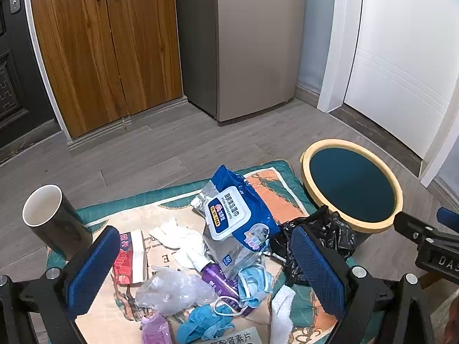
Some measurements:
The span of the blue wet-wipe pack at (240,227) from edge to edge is 9.9 centimetres.
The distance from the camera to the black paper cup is 23.8 centimetres.
